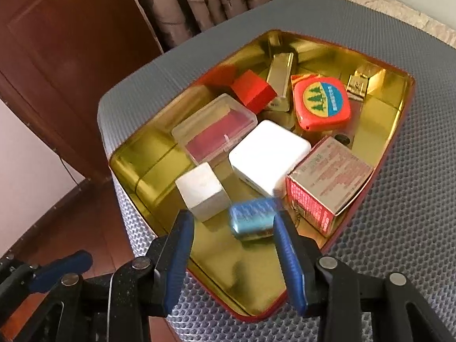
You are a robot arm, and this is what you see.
Who is nearer to the camera, the gold bar at (x=281, y=72) or the white square box at (x=270, y=155)? Tell me briefly.
Should be the white square box.
Please tell me whether the small blue patterned case at (x=254, y=218) or the red block at (x=254, y=91) is farther from the camera. Tell me briefly.
The red block, I'd say.
From this photo, how wide is the white cube at (x=202, y=194)? Tell me briefly.
About 3.0 centimetres, judging by the image.
If you stretched a string from the white cube at (x=202, y=194) straight to the gold bar at (x=281, y=72), how long would it be? Tell me briefly.
16.3 centimetres
Which would the camera see as farther away: the red insert at (x=214, y=127) or the orange tape measure at (x=321, y=103)? Tell me briefly.
It's the red insert.
